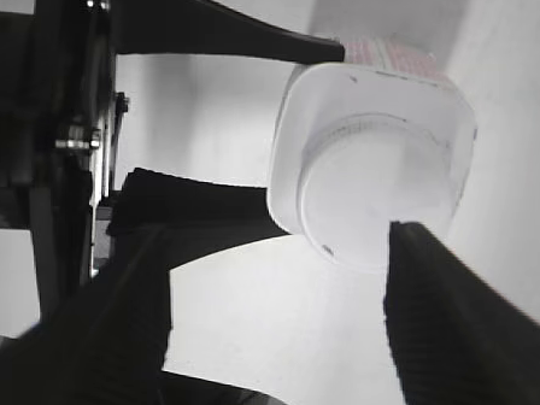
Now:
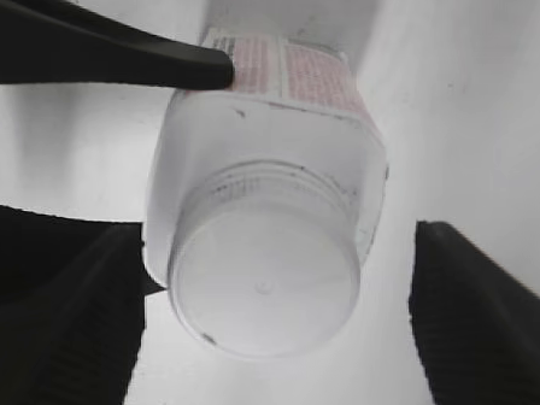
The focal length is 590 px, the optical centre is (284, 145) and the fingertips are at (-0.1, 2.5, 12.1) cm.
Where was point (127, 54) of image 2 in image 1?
[260, 34]
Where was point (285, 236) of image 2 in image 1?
[393, 164]
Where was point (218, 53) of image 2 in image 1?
[331, 39]
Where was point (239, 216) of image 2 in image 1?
[355, 148]
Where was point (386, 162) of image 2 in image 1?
[475, 123]
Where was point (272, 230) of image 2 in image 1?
[383, 158]
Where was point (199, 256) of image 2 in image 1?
[323, 180]
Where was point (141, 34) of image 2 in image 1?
[268, 25]
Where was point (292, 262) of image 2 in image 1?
[398, 186]
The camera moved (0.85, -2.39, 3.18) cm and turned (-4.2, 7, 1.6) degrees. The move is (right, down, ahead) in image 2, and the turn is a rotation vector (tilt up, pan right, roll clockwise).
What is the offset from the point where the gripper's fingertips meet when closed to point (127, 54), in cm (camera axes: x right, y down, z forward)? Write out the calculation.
Match in image 1: (260, 34)
Lens distortion: small
With the camera's turn undone = (260, 34) rotated by (4.2, -7, -1.6) degrees = (182, -12)
Disparity in y = -12 - 54 = -66 px
Pixels from centre = -12 - 145 = -157 px
Depth = (focal length * move down - pixels from centre * move ahead) / disparity = (590 * (-2.39) - (-157) * 3.18) / (-66) = (-1410.1 - (-499.26)) / (-66) = -910.84 / (-66) = 13.8 cm
Right of the camera = (x - centre x) * depth / focal length = (127 - 284) * 13.8 / 590 = -3.7 cm
Down from the camera = (y - centre y) * depth / focal length = (54 - 145) * 13.8 / 590 = -2.1 cm
From the fingertips = (right, down, depth) - fingertips = (-3.7, -2.1, 13.8) - (-0.1, 2.5, 12.1) = (-3.6, -4.6, 1.7) cm
Between the fingers? no
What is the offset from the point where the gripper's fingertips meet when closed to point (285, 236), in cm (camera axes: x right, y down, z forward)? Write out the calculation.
Match in image 1: (393, 164)
Lens distortion: small
With the camera's turn undone = (393, 164) rotated by (4.2, -7, -1.6) degrees = (320, 119)
Disparity in y = 119 - 236 = -117 px
Pixels from centre = 119 - 145 = -26 px
Depth = (focal length * move down - pixels from centre * move ahead) / disparity = (590 * (-2.39) - (-26) * 3.18) / (-117) = (-1410.1 - (-82.68)) / (-117) = -1327.42 / (-117) = 11.3 cm
Right of the camera = (x - centre x) * depth / focal length = (285 - 284) * 11.3 / 590 = 0.0 cm
Down from the camera = (y - centre y) * depth / focal length = (236 - 145) * 11.3 / 590 = 1.7 cm
From the fingertips = (right, down, depth) - fingertips = (0.0, 1.7, 11.3) - (-0.1, 2.5, 12.1) = (0.1, -0.8, -0.8) cm
Between the fingers? maybe
